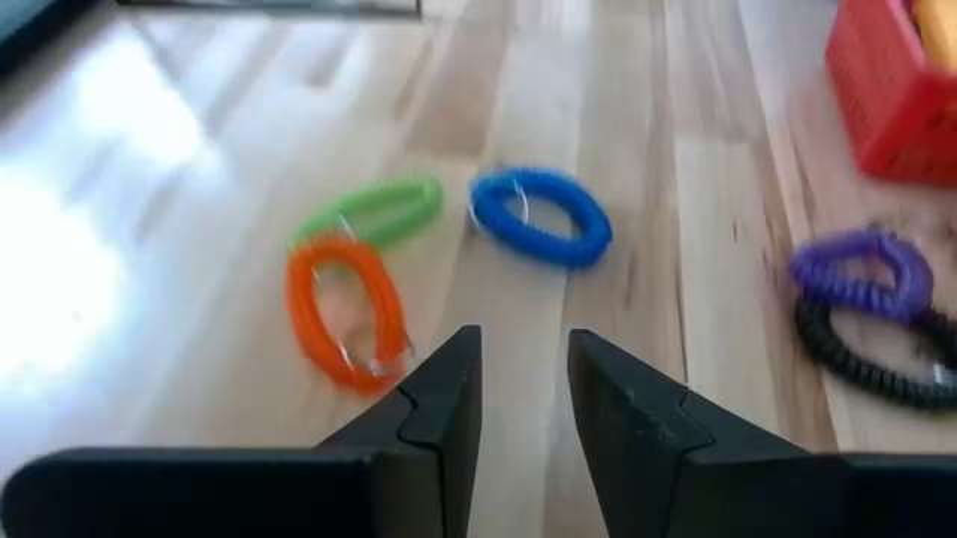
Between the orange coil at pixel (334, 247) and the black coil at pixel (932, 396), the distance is 20.4 cm.
